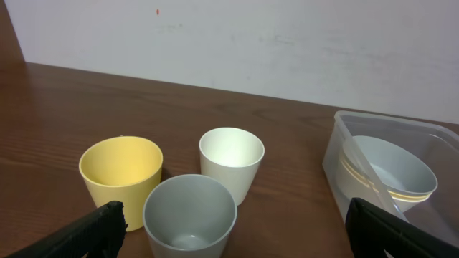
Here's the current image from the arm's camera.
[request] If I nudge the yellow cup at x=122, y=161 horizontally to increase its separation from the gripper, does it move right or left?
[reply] Left
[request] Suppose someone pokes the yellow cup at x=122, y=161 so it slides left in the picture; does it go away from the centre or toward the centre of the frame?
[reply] Away from the centre
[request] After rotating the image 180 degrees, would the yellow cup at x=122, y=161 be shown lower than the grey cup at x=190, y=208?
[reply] Yes
